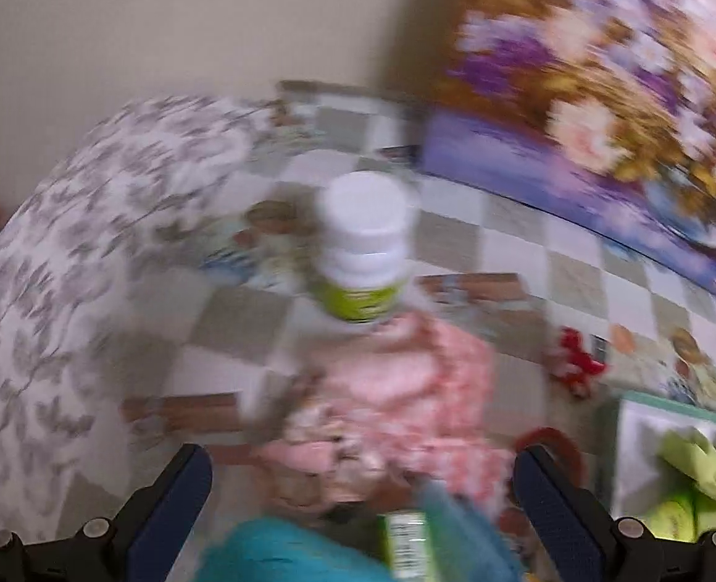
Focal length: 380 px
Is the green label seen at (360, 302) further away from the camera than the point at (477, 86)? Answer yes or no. No.
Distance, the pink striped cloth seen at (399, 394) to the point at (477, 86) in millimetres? The distance is about 280 mm.
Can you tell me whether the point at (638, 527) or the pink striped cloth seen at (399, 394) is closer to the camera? It's the point at (638, 527).
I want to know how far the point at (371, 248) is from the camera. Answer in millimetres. Depth: 198 mm.
